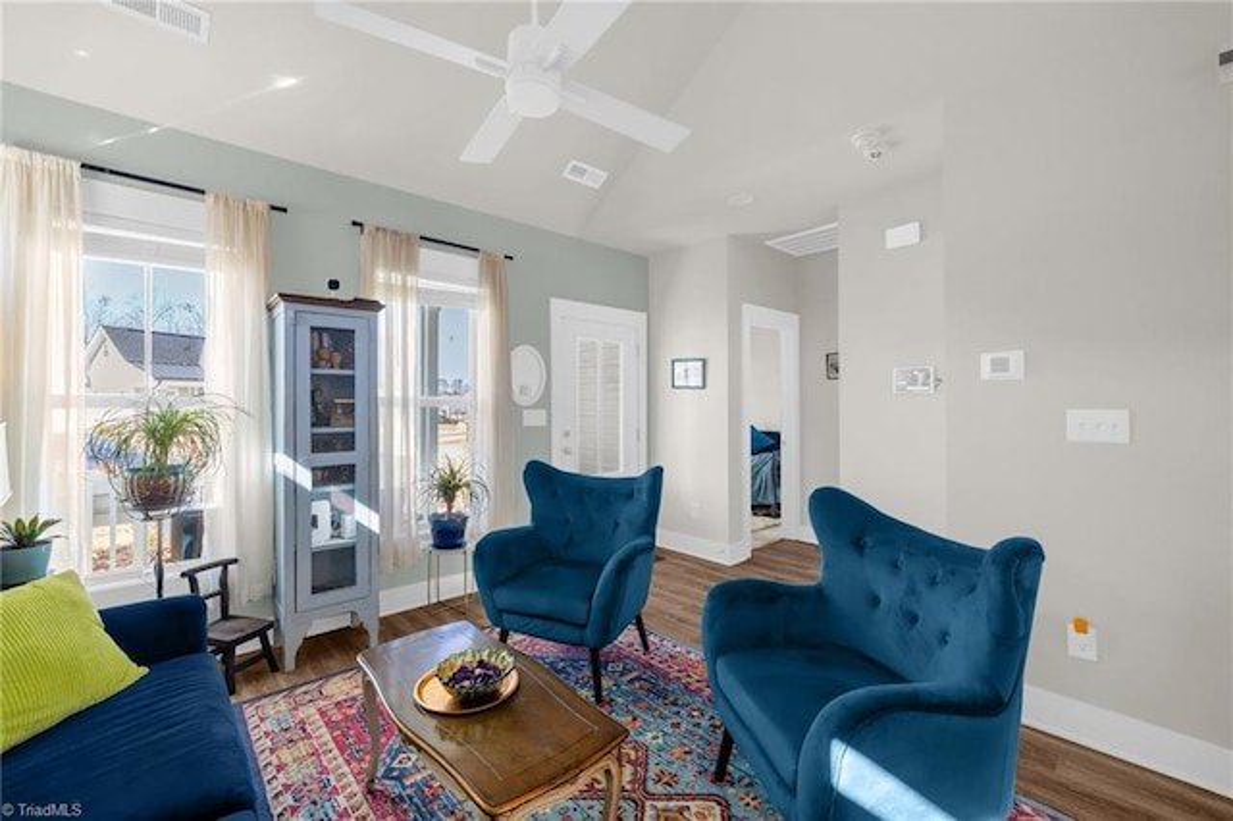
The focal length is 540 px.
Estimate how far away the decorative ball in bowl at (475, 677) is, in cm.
158.4
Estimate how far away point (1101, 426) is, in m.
2.08
